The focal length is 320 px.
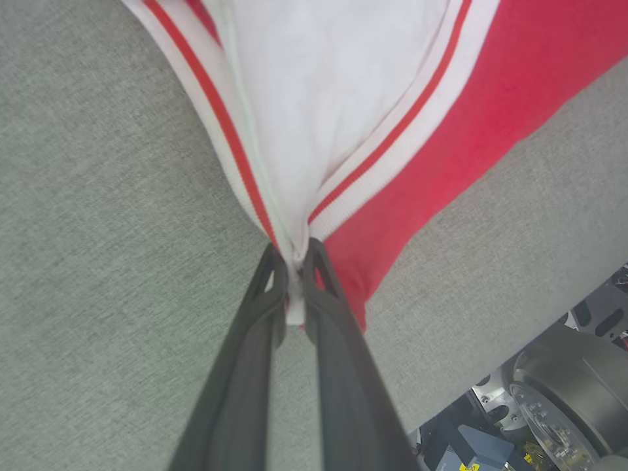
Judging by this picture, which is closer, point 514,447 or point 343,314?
point 343,314

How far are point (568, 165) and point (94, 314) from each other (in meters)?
0.241

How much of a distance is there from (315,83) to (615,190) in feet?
0.610

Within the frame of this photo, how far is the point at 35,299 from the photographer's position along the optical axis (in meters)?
0.128

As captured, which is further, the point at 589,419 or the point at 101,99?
the point at 589,419

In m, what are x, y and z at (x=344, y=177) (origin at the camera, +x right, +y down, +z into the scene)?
(0.013, -0.024, 0.133)

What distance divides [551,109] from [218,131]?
0.160 m

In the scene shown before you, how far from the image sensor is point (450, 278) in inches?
6.57

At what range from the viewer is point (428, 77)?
5.24 inches

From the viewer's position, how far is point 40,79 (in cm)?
11.5

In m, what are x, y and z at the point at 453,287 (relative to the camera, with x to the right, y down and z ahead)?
(0.073, 0.027, 0.168)

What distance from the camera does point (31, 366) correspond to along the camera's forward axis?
0.133 m

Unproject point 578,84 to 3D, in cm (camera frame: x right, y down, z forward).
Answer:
(13.3, -7.6, 15.4)

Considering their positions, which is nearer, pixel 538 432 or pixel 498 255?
pixel 498 255

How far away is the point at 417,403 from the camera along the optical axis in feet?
0.612

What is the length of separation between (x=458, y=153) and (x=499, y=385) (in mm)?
431

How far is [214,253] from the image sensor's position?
0.138 m

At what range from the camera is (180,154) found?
128 millimetres

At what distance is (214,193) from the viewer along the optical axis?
13.3cm

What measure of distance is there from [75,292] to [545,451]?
574 mm

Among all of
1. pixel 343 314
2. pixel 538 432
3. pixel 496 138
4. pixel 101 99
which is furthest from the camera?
pixel 538 432

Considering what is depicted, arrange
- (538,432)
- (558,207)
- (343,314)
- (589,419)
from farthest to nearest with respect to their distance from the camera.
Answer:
(538,432) → (589,419) → (558,207) → (343,314)

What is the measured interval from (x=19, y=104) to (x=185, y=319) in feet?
0.351
